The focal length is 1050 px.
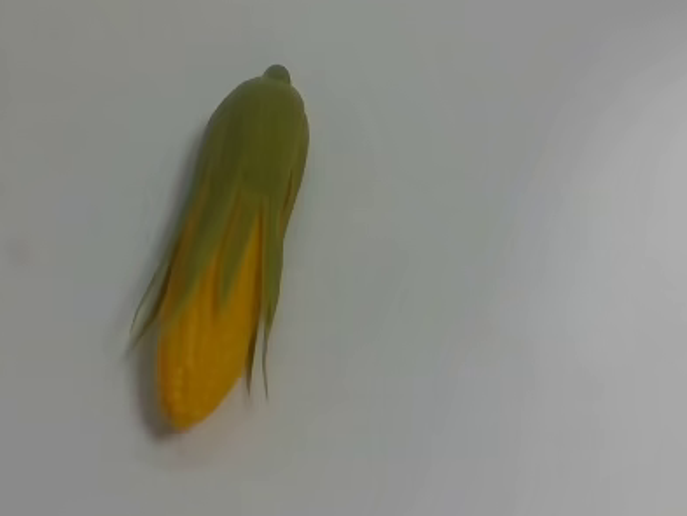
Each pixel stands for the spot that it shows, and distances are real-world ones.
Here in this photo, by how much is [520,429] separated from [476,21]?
25.8cm

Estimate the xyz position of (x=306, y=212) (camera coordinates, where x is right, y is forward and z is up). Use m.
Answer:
(-0.017, 0.494, 0.021)

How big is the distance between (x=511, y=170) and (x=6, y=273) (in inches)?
9.56

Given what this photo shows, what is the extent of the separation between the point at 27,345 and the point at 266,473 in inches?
4.52

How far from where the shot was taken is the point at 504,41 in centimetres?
58.2

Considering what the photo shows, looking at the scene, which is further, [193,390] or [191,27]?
[191,27]

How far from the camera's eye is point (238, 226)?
1.425 feet

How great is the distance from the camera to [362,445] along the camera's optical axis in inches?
16.60

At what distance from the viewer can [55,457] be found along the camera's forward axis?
41.0 cm

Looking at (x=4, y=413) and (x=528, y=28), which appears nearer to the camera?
(x=4, y=413)

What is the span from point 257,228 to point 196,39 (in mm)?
168

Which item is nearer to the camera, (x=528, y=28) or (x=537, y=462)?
(x=537, y=462)

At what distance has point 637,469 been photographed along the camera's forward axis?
0.422 metres

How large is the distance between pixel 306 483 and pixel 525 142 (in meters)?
0.219

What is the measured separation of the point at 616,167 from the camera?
527 mm

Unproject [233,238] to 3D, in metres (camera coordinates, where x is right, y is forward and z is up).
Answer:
(-0.045, 0.430, 0.008)

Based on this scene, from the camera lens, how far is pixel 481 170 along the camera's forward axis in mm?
520

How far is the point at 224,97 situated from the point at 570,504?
264 millimetres

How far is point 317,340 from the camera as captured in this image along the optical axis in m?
0.450

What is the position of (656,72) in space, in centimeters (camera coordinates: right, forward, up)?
(17.0, 57.4, 10.1)

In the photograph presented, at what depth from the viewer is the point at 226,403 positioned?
0.429 meters
